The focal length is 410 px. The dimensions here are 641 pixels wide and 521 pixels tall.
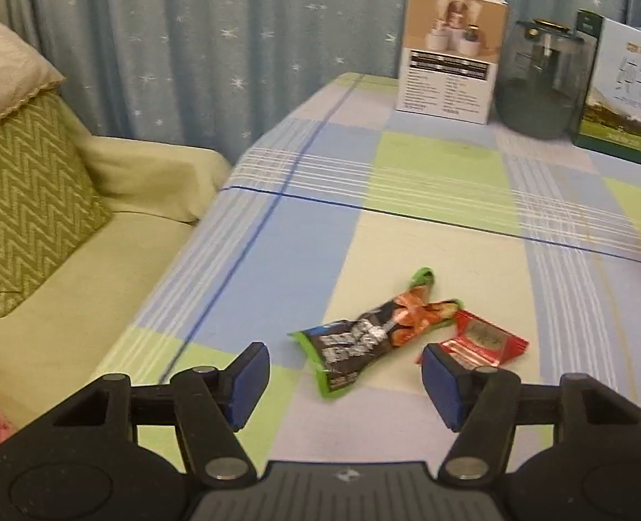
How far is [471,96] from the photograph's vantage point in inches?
20.13

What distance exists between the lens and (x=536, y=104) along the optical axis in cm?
47.9

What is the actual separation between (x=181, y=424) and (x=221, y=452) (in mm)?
14

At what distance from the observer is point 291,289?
28.7 cm

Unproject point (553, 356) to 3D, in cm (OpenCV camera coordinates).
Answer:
(15.5, 6.6, 23.9)

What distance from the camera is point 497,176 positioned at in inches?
16.27

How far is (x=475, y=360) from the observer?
0.662ft

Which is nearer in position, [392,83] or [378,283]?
[378,283]

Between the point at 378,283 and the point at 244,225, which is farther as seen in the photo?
the point at 244,225

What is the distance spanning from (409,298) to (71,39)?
1.11 m

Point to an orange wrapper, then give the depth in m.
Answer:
(415, 312), 0.239 m

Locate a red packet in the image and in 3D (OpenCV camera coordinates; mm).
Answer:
[484, 345], at (89, 47, 208)

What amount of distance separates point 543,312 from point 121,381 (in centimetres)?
27.8

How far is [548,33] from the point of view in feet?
1.38

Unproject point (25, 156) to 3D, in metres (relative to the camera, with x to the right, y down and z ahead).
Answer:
(-0.625, -0.212, 0.681)

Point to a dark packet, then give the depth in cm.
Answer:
[344, 348], 22.6 cm

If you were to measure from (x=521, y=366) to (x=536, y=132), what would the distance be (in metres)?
0.40

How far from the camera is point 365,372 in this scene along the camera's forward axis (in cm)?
23.5

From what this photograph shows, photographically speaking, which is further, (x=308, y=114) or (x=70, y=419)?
(x=308, y=114)

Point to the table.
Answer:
(413, 211)

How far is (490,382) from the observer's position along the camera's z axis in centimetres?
9.0
